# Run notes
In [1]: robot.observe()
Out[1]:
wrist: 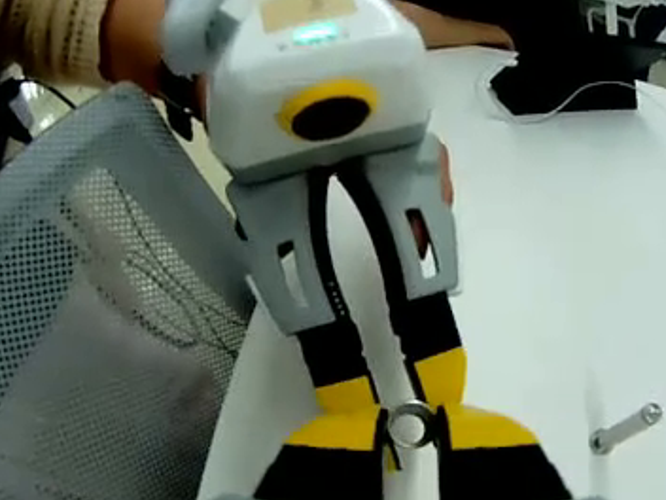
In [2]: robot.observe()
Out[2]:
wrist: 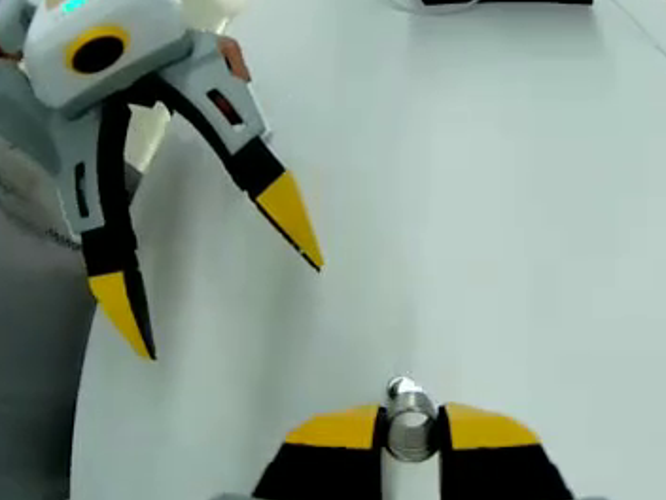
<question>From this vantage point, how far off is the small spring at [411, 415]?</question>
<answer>The camera is 11.4 cm from the small spring at [411, 415].</answer>
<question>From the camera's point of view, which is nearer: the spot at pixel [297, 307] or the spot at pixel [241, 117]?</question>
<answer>Pretty sure it's the spot at pixel [241, 117].</answer>
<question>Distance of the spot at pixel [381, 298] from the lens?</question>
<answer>Roughly 24.6 cm.</answer>
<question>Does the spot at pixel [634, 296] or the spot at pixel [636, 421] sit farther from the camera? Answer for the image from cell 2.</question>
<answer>I'd go with the spot at pixel [634, 296].</answer>
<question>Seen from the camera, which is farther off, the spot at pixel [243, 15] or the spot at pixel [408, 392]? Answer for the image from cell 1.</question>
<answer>That's the spot at pixel [408, 392].</answer>
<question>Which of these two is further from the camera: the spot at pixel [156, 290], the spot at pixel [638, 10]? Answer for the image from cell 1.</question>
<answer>The spot at pixel [638, 10], it's more distant.</answer>
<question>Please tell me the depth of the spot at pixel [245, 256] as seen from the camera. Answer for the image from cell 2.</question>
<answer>The spot at pixel [245, 256] sits about 26.3 cm away.</answer>
